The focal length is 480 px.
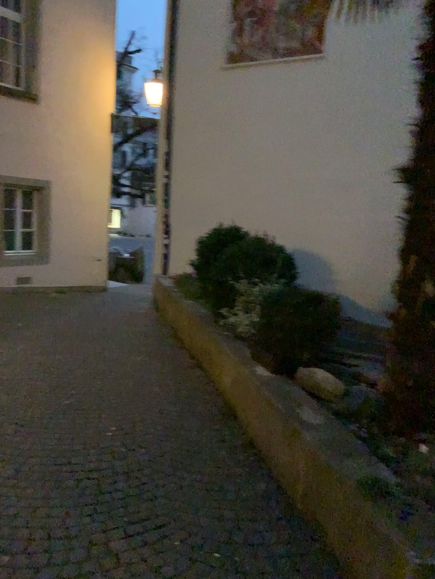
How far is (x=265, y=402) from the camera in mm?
3037

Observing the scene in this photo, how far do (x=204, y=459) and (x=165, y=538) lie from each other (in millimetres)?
771

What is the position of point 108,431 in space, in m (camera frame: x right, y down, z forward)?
(-0.73, 1.02, 3.28)

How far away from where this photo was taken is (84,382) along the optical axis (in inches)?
167

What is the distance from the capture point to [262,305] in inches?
156

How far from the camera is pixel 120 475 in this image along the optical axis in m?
2.72

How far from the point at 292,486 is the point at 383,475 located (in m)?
0.76

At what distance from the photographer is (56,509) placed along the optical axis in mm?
2377

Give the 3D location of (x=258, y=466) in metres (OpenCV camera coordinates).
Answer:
(0.25, 1.09, 2.85)

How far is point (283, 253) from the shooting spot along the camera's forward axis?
16.3ft

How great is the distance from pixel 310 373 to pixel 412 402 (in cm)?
77

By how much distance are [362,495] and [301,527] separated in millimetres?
500

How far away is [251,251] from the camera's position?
4.97 meters

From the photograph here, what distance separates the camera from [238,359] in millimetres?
3768

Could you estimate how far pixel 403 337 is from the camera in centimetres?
255

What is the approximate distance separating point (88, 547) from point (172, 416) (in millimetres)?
1527

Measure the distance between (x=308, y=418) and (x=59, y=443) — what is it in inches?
63.5

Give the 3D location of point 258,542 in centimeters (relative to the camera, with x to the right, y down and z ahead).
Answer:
(19, 116, 215)
